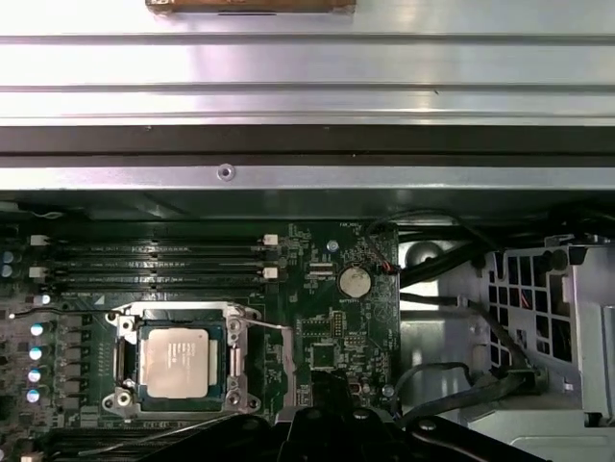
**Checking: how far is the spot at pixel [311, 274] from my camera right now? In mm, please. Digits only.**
253

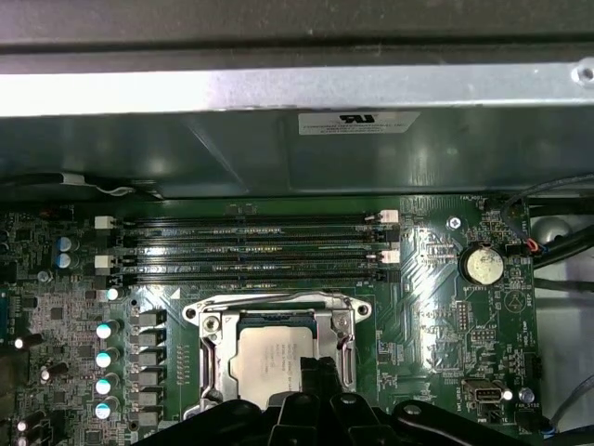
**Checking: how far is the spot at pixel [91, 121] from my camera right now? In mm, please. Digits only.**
60

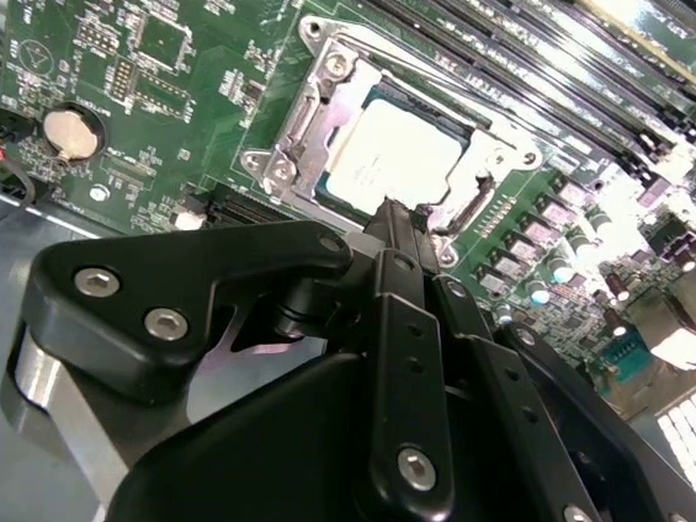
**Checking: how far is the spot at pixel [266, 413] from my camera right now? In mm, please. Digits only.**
70

